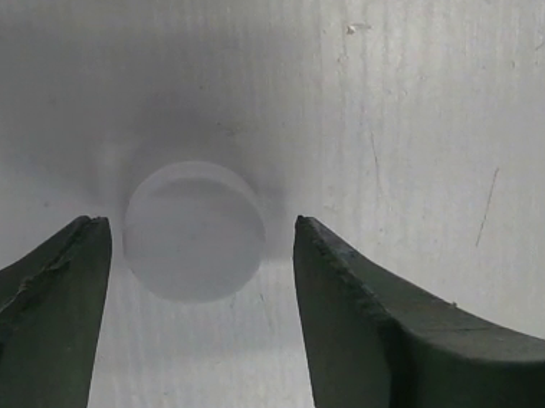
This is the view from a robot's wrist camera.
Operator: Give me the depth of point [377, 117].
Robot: 6 in.
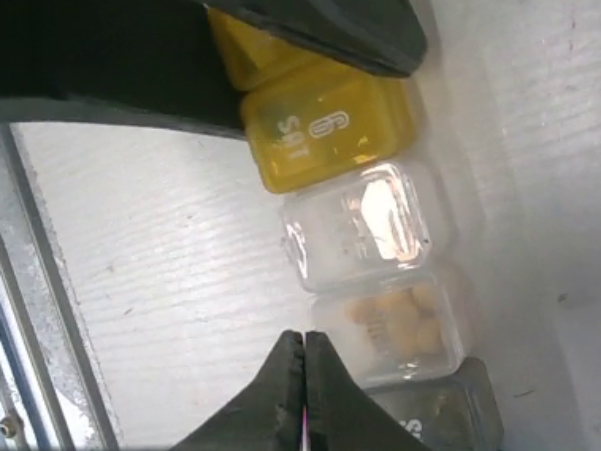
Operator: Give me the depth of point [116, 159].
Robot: 9 in.
